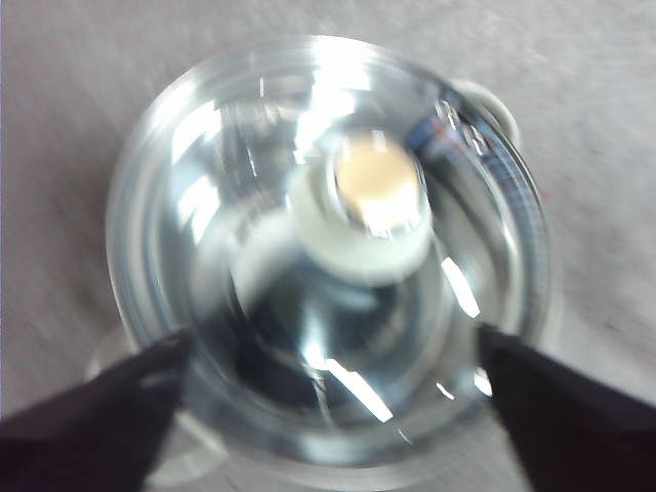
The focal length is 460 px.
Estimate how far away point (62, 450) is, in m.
0.077
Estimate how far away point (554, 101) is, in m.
0.502
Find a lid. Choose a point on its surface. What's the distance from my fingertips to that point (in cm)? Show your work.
Where the fingertips would meet: pixel (335, 340), depth ≈ 13.3 cm
Lid: pixel (320, 210), depth ≈ 20.9 cm
Forward = object depth - fingertip depth = 20.9 - 13.3 = 7.6 cm
Right of the fingertips ≈ -0.7 cm
Down from the fingertips ≈ -4.3 cm
Total distance = √(forward² + right² + down²) = √(7.6² + (-0.7)² + (-4.3)²) = 8.8 cm
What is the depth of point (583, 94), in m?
0.515
